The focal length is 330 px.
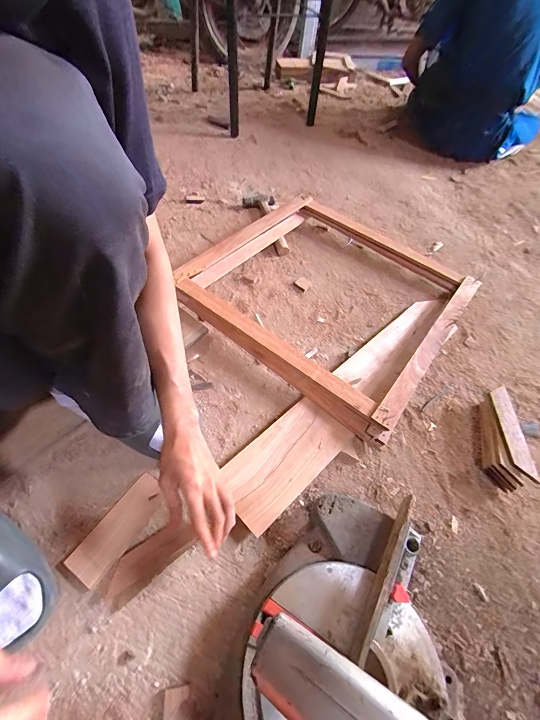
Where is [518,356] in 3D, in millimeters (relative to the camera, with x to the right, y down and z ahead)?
(527, -7, 694)

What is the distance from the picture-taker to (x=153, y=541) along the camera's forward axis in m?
0.463

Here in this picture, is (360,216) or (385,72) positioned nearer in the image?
(360,216)

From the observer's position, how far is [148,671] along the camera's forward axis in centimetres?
38.8

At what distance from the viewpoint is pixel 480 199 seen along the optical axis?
3.851ft

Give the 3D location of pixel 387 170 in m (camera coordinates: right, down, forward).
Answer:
(0.409, -0.661, 1.142)

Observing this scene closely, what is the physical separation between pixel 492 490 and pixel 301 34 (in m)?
2.354

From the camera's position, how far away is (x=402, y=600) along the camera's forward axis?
380 mm

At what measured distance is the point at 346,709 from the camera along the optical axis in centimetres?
16.5

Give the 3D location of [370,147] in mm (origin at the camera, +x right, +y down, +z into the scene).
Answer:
(404, -851, 1315)

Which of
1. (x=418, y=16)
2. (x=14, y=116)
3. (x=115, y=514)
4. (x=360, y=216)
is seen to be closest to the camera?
(x=14, y=116)

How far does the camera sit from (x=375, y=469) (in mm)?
547

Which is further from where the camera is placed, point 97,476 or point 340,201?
point 340,201

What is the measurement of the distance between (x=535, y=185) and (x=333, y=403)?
1304mm

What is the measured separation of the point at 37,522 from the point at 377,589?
46.7 centimetres

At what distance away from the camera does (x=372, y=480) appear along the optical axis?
1.765ft

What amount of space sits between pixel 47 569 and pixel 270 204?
979mm

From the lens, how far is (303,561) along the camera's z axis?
437 millimetres

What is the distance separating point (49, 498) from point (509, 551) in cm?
68.8

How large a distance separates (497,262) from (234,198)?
790 millimetres

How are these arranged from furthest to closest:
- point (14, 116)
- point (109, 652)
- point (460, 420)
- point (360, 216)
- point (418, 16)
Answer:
point (418, 16)
point (360, 216)
point (460, 420)
point (109, 652)
point (14, 116)

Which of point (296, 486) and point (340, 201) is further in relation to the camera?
point (340, 201)

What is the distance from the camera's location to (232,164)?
112.7 centimetres
